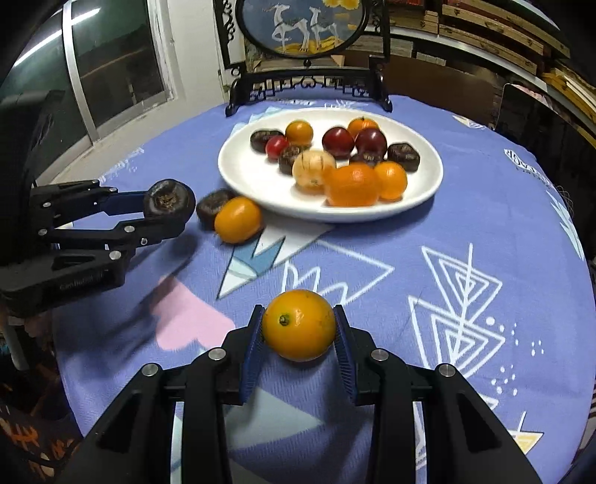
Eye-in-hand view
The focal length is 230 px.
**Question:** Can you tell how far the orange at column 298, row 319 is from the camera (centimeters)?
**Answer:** 9.4 centimeters

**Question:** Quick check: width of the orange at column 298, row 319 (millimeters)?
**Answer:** 34 millimeters

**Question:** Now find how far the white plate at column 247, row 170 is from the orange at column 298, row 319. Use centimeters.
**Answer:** 20.4 centimeters

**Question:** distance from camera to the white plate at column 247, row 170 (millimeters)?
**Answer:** 246 millimeters

